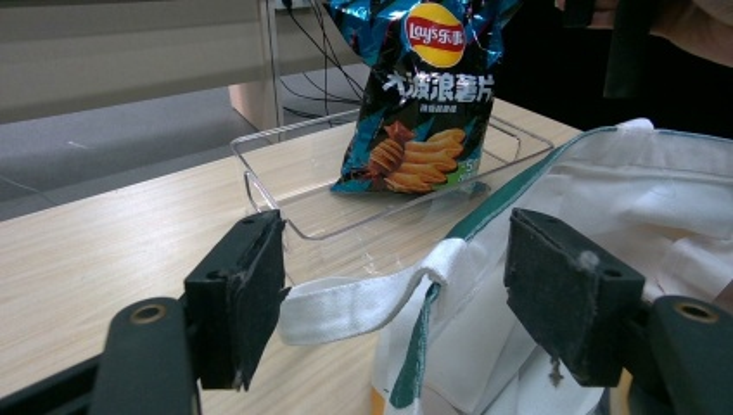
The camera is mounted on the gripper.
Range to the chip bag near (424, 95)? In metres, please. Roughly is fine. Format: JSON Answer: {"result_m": 0.31}
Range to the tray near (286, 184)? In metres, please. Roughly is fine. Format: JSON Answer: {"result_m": 0.41}
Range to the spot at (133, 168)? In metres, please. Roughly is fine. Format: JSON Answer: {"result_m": 1.53}
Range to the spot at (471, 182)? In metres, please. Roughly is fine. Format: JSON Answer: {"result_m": 0.35}
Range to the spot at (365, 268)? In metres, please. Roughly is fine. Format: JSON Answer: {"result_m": 0.32}
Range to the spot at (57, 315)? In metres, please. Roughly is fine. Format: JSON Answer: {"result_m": 0.27}
